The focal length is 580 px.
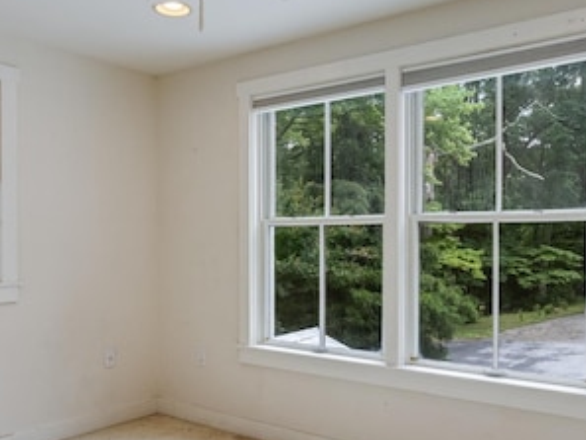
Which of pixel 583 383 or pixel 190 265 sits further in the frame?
pixel 190 265

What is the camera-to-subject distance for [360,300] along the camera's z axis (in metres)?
3.37

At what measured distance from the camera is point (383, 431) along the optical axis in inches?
122

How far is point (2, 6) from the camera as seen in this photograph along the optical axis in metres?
3.08

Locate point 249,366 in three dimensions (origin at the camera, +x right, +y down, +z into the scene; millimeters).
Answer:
(-280, 958, 3715)

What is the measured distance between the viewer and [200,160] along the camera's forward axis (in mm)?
4034

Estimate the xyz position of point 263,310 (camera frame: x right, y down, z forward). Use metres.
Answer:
(-0.19, 0.61, 3.80)

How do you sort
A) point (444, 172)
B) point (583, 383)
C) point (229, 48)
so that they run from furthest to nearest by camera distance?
1. point (229, 48)
2. point (444, 172)
3. point (583, 383)

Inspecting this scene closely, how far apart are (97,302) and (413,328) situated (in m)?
2.12

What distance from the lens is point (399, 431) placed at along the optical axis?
305cm

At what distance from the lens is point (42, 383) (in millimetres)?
3545

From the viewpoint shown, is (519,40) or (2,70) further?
(2,70)

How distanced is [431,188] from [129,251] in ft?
7.13

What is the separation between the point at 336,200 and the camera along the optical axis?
11.4ft

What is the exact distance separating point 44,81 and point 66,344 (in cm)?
166

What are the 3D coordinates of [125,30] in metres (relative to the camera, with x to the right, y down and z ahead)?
(-0.95, -1.07, 3.37)

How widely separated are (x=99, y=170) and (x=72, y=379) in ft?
4.57

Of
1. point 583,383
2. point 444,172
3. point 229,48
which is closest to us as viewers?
point 583,383

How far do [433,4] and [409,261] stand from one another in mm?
1334

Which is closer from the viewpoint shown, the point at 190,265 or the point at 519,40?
the point at 519,40

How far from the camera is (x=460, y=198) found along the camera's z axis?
3.02 metres

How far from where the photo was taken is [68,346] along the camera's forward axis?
3701 mm

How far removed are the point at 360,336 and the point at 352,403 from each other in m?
0.39
